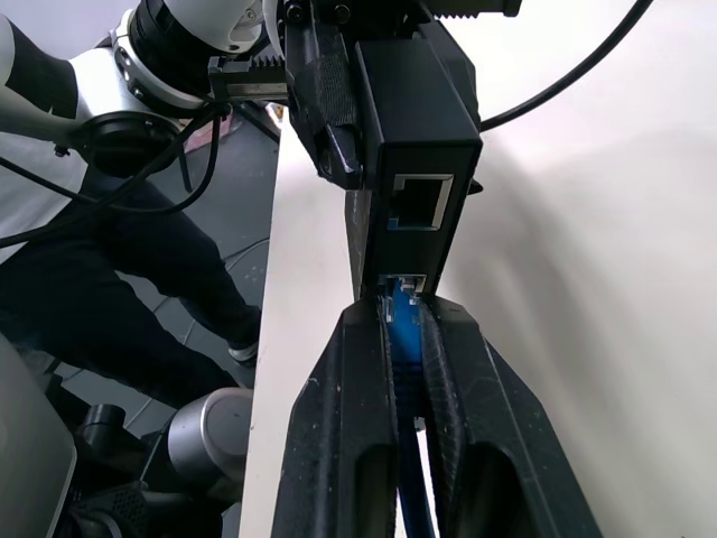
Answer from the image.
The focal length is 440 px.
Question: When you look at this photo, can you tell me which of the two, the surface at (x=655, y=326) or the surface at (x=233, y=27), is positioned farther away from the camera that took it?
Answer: The surface at (x=233, y=27)

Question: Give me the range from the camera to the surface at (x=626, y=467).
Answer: 15.3cm

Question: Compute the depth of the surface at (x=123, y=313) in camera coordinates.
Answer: 77.8cm

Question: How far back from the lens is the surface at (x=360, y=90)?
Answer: 9.0cm

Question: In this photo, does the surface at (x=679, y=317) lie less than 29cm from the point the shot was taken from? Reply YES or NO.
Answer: YES

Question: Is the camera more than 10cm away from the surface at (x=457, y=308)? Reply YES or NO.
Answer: NO

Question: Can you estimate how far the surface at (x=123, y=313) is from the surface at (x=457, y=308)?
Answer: 82.1cm

